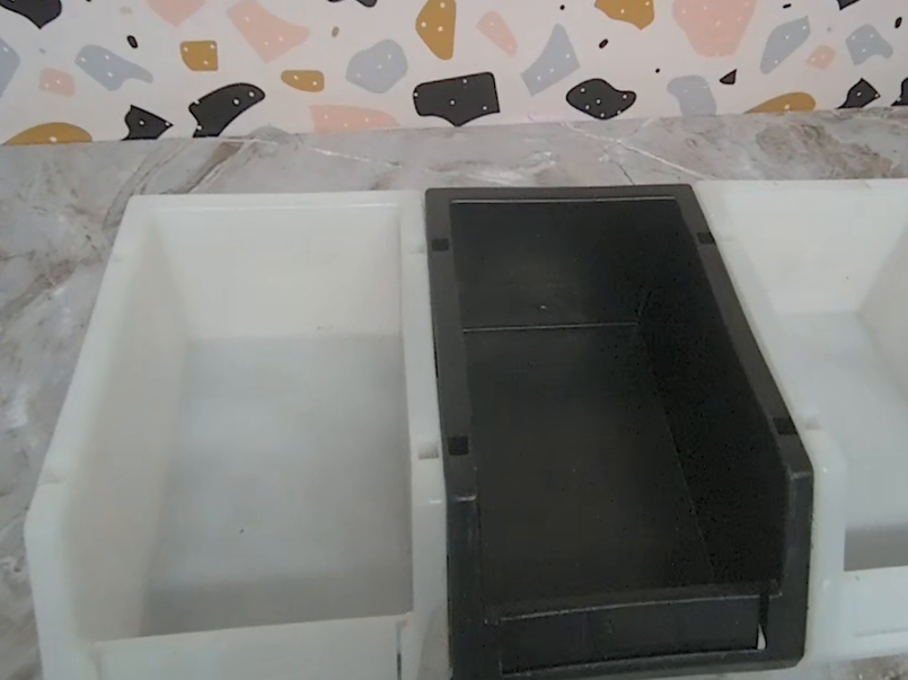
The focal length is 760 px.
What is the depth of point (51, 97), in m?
0.46
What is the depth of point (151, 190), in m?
0.43
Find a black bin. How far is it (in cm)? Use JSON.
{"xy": [794, 495], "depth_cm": 24.7}
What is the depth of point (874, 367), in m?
0.38
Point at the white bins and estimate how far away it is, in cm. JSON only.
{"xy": [65, 540], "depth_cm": 22.4}
